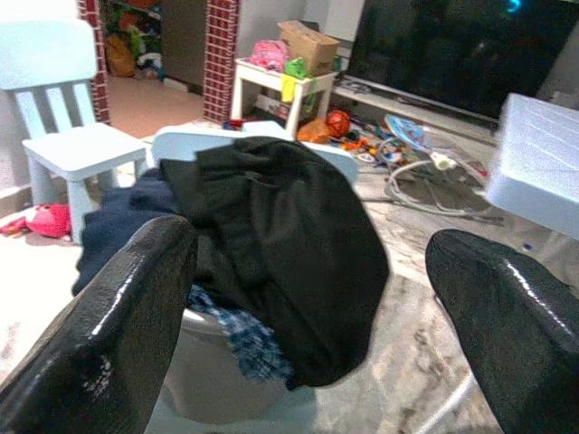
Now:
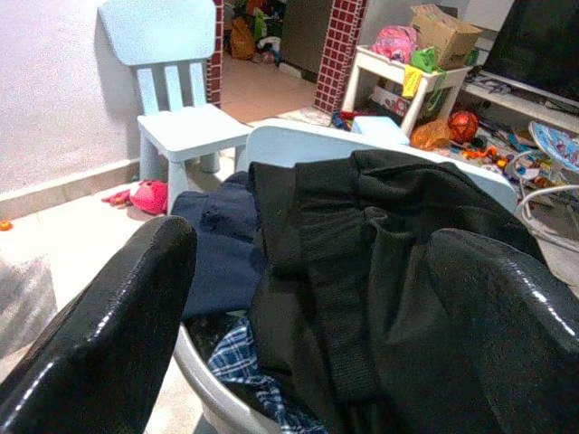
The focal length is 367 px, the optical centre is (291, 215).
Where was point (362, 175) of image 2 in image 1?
[241, 153]
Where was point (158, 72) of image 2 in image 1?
[40, 95]
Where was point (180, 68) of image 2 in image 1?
[63, 89]
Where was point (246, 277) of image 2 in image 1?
hidden
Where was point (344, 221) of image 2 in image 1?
[233, 183]
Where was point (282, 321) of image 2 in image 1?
[202, 252]
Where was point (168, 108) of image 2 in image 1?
[56, 130]
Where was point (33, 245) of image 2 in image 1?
out of view
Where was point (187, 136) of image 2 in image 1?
[82, 154]
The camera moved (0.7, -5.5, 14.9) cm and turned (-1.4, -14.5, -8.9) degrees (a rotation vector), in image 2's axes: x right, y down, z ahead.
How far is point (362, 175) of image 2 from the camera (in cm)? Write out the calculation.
In image 1: (241, 153)
Lens distortion: small
Without the rotation = (241, 153) rotated by (1.4, 14.5, 8.9) degrees = (345, 144)
Parallax in y = 144 - 175 = -31 px
Pixels from centre = 144 - 215 = -71 px
Depth = (focal length * move down - pixels from centre * move ahead) / parallax = (367 * (-5.5) - (-71) * 14.9) / (-31) = (-2018.5 - (-1057.9)) / (-31) = -960.6 / (-31) = 31.0 cm
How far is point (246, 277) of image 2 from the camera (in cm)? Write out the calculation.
In image 1: hidden, so can't triangulate
Estimated depth: about 31.8 cm
